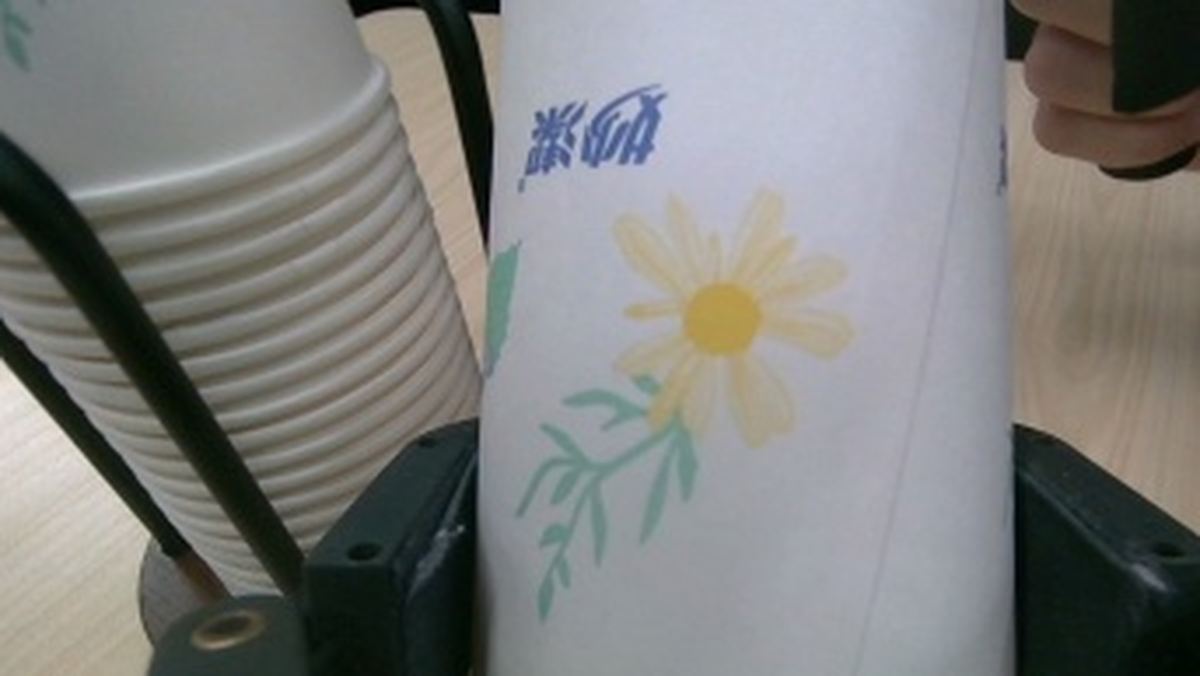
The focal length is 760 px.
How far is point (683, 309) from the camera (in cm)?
5.6
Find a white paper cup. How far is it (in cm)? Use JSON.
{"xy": [743, 670], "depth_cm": 5.6}
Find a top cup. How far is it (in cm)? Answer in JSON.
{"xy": [141, 92], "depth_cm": 9.6}
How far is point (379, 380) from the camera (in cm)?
13.6
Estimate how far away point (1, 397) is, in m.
0.250
